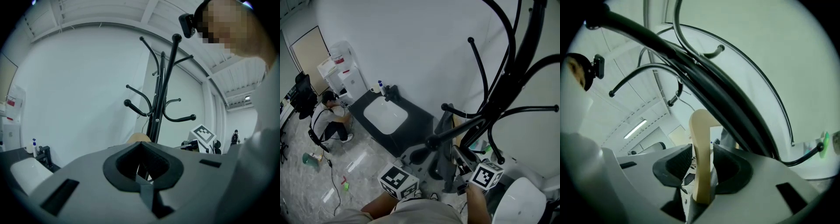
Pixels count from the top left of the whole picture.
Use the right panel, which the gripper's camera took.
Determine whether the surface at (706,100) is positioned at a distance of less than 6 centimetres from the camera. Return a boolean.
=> False
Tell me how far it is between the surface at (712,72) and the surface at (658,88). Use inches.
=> 80.0 inches
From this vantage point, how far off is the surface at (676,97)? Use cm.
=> 15.9 centimetres
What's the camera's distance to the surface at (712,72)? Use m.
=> 0.074 metres
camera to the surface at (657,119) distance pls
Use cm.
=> 327.8 centimetres
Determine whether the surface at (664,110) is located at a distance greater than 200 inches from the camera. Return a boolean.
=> False
